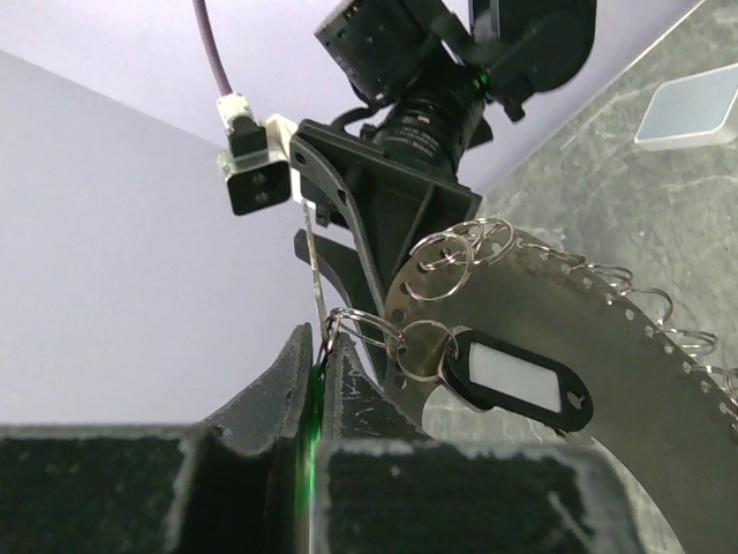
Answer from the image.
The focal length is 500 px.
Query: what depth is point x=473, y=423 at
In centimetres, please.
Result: 67.5
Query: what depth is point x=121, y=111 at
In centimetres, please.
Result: 87.2
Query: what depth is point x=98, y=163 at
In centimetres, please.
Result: 81.1
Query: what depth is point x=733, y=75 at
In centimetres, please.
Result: 47.3
